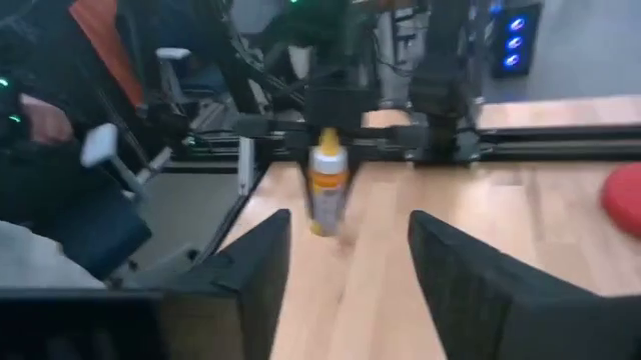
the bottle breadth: 3.7 cm
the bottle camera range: 31.1 cm
